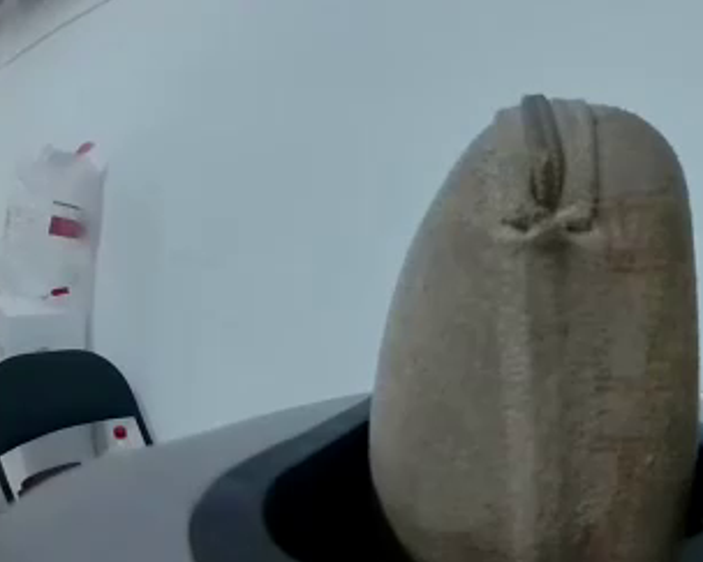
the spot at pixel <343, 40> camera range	78.2cm
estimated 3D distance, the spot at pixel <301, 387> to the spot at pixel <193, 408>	35.1cm
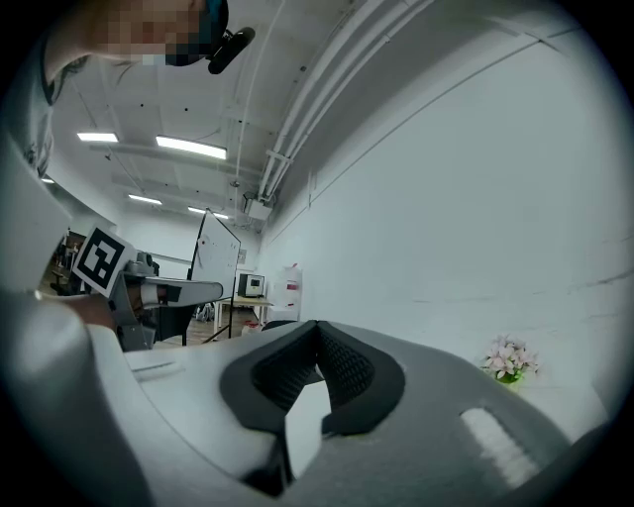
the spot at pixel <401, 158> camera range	73.2cm
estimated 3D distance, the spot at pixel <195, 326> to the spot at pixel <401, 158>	408.4cm
